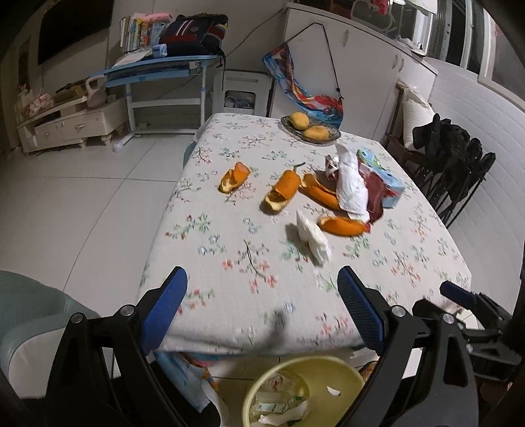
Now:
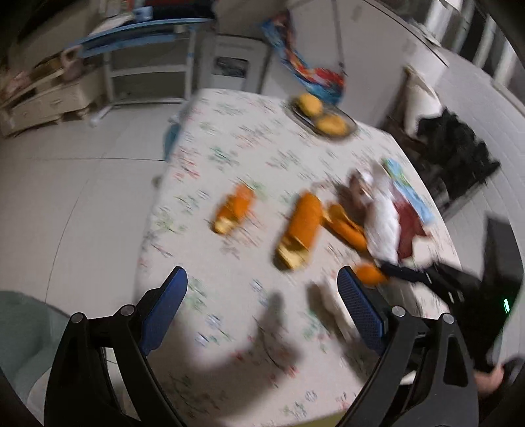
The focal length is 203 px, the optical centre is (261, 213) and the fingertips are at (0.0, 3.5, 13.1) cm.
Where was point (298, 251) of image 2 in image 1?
[280, 201]
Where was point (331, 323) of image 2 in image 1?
[306, 250]
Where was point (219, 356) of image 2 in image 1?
[213, 262]
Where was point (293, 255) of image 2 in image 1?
[276, 203]
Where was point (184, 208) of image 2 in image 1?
[200, 178]
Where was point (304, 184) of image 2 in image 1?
[289, 168]
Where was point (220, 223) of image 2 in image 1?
[224, 186]
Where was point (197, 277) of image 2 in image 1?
[205, 214]
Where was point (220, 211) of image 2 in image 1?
[224, 178]
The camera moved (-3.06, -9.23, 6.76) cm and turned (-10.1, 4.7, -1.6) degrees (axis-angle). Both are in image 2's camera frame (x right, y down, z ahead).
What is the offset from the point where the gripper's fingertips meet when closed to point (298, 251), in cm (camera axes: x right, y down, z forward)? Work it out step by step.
In image 1: (280, 201)
Lens distortion: small
Corrected for the turn = (280, 201) rotated by (10.1, -4.7, 1.6) degrees = (264, 165)
Shift in y = 165 - 251 = -86 px
Pixels from centre = 165 - 213 = -48 px
Depth = (focal length * move down - pixels from centre * move ahead) / shift = (203 * (-9.23) - (-48) * 6.76) / (-86) = (-1873.69 - (-324.48)) / (-86) = -1549.21 / (-86) = 18.0 cm
Right of the camera = (x - centre x) * depth / focal length = (298 - 261) * 18.0 / 203 = 3.3 cm
Down from the camera = (y - centre y) * depth / focal length = (251 - 213) * 18.0 / 203 = 3.4 cm
Offset = (right, down, depth) - fingertips = (3.3, 3.4, 18.0) - (0.0, 3.5, 13.1) = (3.3, -0.1, 4.9) cm
Would closing now pinch that exact spot? no
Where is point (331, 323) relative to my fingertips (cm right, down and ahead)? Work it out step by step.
In image 1: (306, 250)
Lens distortion: too large to triangulate
Depth: about 15.2 cm
Right of the camera: about 6.2 cm
Down from the camera: about 9.7 cm
Offset = (right, down, depth) - fingertips = (6.2, 9.7, 15.2) - (0.0, 3.5, 13.1) = (6.2, 6.2, 2.1) cm
Would closing now pinch that exact spot? no
